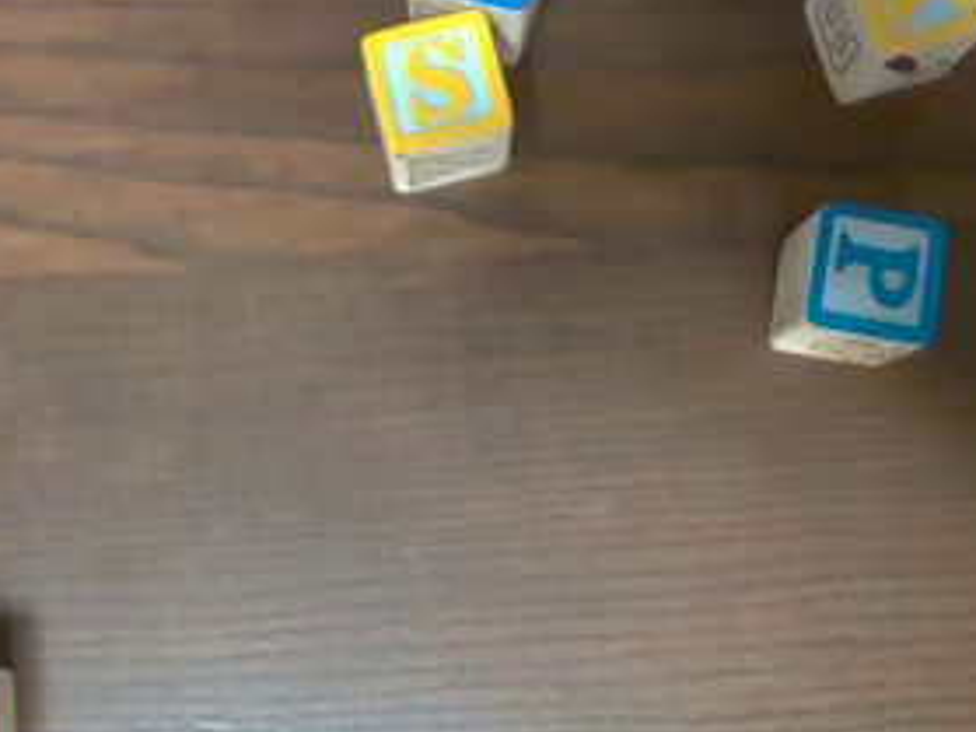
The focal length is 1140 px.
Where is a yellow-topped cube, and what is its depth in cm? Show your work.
Position in the image: (432, 57)
Edge pixels: (379, 115), (505, 85)
Size in pixels = √((505 − 379)² + (115 − 85)²) = 130 px
Actual size ≈ 3.0 cm
Depth = focal length × actual size ÷ size in pixels = 1140 × 3.0 ÷ 130 = 26.3 cm
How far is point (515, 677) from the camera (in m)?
0.281
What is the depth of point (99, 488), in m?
0.284
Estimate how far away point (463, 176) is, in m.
0.287
